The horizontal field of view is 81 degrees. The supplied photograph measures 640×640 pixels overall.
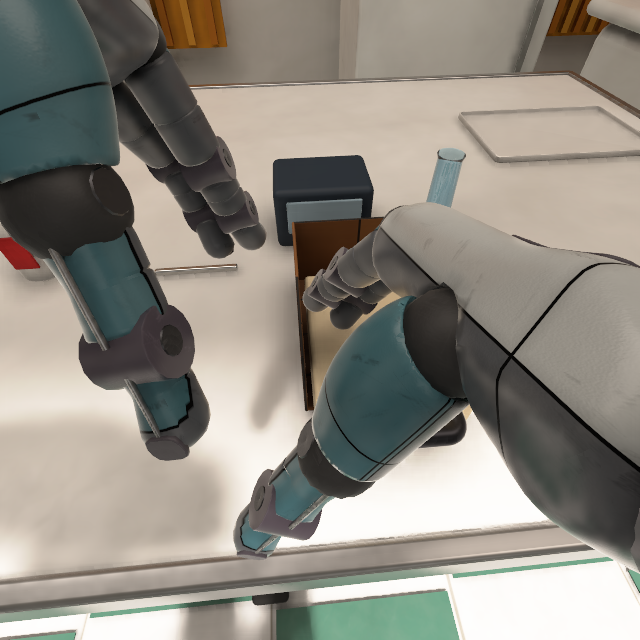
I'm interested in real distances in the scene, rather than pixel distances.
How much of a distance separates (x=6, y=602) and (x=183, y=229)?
41.4cm

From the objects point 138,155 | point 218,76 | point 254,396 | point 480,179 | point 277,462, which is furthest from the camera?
point 218,76

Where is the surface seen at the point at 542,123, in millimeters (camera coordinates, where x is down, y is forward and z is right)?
(-388, 736, 439)

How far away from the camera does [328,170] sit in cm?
46.1

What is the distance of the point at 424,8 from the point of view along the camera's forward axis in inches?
60.71

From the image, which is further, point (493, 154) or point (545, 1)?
point (545, 1)

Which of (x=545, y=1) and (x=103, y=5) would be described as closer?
(x=103, y=5)

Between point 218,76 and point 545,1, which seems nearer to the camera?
point 545,1

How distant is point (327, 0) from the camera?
2.074m

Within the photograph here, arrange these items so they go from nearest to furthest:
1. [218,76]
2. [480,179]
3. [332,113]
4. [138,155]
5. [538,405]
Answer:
[538,405] → [138,155] → [480,179] → [332,113] → [218,76]

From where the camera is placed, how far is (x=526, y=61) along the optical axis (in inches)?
67.74

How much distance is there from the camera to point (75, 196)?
88 millimetres

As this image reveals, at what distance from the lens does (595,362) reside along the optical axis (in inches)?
2.50

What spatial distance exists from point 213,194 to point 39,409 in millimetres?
286

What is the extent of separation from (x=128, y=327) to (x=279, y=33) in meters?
2.659

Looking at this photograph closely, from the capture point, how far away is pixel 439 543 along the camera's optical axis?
262 millimetres

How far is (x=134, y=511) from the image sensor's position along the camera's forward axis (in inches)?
11.08

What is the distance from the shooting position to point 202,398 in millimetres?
121

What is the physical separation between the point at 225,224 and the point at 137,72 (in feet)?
0.259

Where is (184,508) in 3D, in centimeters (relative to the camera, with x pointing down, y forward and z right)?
(14.3, 28.2, -10.3)

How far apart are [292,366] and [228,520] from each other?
143 mm

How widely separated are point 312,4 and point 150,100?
254.9 centimetres

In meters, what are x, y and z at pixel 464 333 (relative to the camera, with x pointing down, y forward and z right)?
(0.003, 0.086, 0.033)
